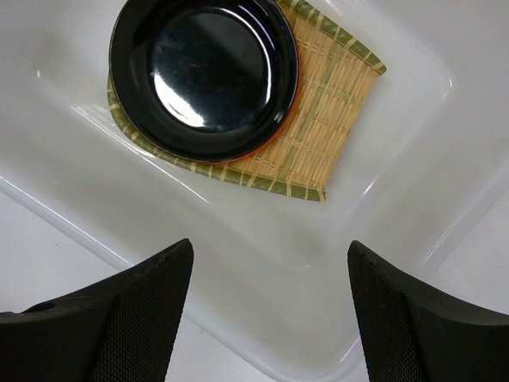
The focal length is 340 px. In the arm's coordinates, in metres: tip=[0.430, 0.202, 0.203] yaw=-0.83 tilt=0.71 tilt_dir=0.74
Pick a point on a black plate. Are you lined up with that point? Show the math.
Black plate: pixel (205, 69)
Going straight down, the gripper lands at: (278, 192)
Offset right in the image ≈ -0.060 m
Offset up in the image ≈ 0.108 m
Image right, in the arm's axes = (cos(yaw), sin(yaw)) = (cos(-0.83), sin(-0.83)) = (0.675, -0.738)
Image up, in the arm's axes = (-sin(yaw), cos(yaw)) = (0.738, 0.675)
Move = offset right · image right + offset up · image up = -0.060 · (0.675, -0.738) + 0.108 · (0.738, 0.675) = (0.039, 0.117) m
Goal = tip + move = (0.430, 0.202) + (0.039, 0.117) = (0.469, 0.319) m
Distance to move = √(0.039² + 0.117²) = 0.123 m
Lined up (within 0.02 m)? 0.123 ≥ 0.02, so no
